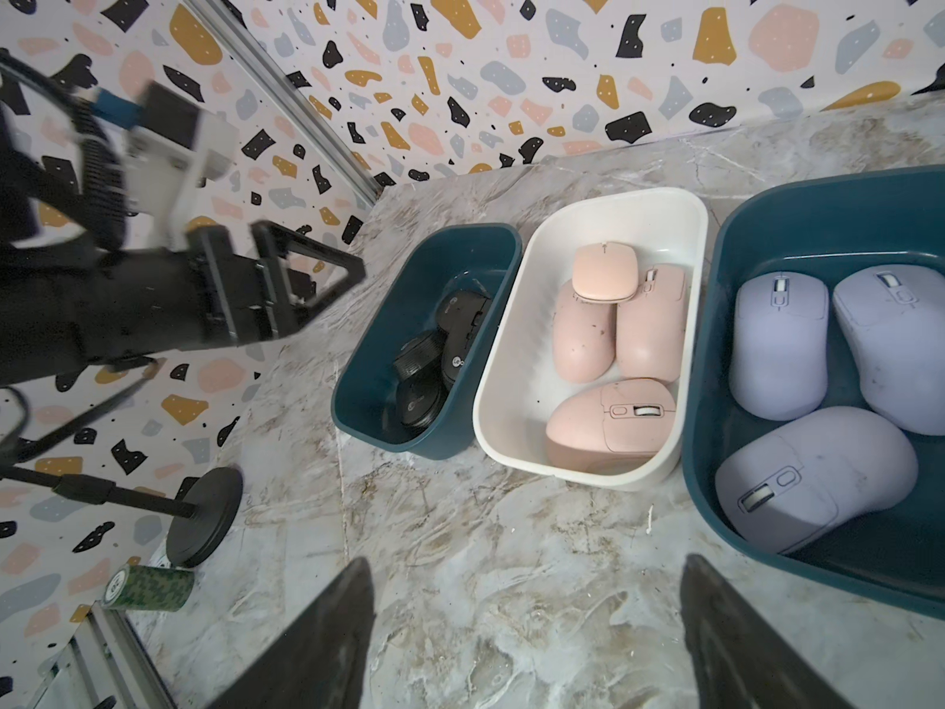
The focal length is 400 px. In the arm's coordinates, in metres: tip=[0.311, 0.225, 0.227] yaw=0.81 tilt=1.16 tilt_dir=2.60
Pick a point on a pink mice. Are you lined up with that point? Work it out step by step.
Pink mice: at (652, 316)
Where the gripper would land, going straight down: (679, 636)
Gap right in the image ≈ 0.029 m, after correcting for the viewing angle (in raw pixels, the point is left of the landing spot)
Gap up in the image ≈ 0.197 m
Image right, in the arm's axes = (cos(yaw), sin(yaw)) = (cos(0.81), sin(0.81)) = (0.689, 0.724)
Image up, in the arm's axes = (-sin(yaw), cos(yaw)) = (-0.724, 0.689)
Move = gap right × image right + gap up × image up = 0.029 × (0.689, 0.724) + 0.197 × (-0.724, 0.689) = (-0.123, 0.157) m
Target = tip + move = (0.311, 0.225) + (-0.123, 0.157) = (0.188, 0.382) m
Distance to move = √((-0.123)² + 0.157²) = 0.199 m
Lined up (within 0.02 m)? 0.199 ≥ 0.02, so no
